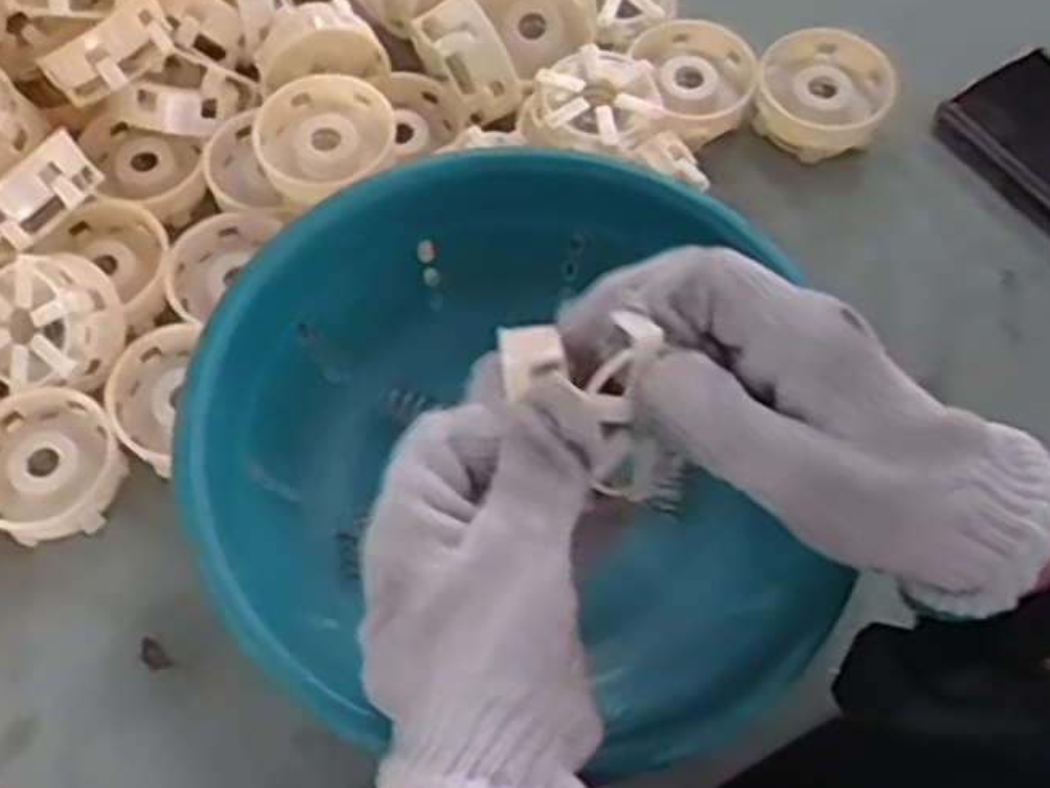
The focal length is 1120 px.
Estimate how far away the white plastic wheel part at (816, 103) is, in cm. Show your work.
Endpoints: (754, 95), (897, 95)
Real size: about 7.7 cm
Apparent size = 897 - 754 = 143 px
Depth = focal length * real size / apparent size = 1120 * 7.7 / 143 = 60.3 cm
